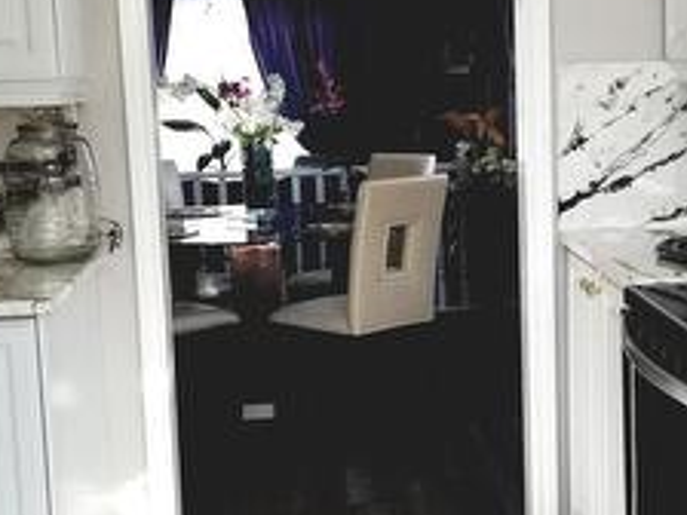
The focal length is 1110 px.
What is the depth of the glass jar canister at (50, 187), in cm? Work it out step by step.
Edges: (44, 111), (53, 263)
Physical size ~ 37.4 cm
Size in the image = sqrt((53 - 44)**2 + (263 - 111)**2) = 152 px
Depth = focal length * physical size / size in the image = 1110 * 37.4 / 152 = 273.1 cm
